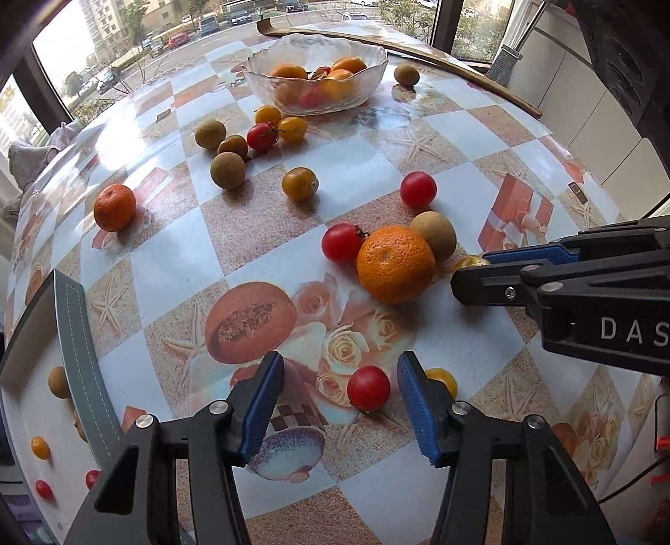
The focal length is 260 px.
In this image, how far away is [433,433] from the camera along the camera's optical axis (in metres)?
0.06

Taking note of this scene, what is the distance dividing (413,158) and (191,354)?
0.20 metres

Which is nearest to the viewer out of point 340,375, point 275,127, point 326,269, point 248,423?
point 248,423

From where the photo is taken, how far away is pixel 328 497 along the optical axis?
0.314 feet

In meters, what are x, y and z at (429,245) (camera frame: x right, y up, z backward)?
(0.044, 0.013, -0.118)

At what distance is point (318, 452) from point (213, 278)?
0.11 m

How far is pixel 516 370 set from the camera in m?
0.12

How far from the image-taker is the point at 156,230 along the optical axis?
158 millimetres

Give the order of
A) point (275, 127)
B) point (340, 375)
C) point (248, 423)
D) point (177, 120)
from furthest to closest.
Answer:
1. point (177, 120)
2. point (275, 127)
3. point (340, 375)
4. point (248, 423)

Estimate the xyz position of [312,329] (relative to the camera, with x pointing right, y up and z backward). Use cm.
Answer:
(-1.1, -2.9, -13.1)

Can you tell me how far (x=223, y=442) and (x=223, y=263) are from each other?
106mm

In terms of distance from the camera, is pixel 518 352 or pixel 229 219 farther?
pixel 229 219

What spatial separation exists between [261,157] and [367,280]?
12.9cm

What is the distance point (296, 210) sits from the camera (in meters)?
0.16

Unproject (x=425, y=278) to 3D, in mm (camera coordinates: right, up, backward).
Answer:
(41, -2, -113)

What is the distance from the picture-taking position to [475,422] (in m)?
0.06

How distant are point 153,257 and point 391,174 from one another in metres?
0.17

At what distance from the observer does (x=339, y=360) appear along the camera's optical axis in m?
0.12

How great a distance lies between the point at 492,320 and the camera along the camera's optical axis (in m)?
0.13

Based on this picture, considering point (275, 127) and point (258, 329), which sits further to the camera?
point (275, 127)

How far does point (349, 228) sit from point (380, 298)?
39 millimetres

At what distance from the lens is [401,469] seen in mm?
101

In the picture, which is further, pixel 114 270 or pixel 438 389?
pixel 114 270
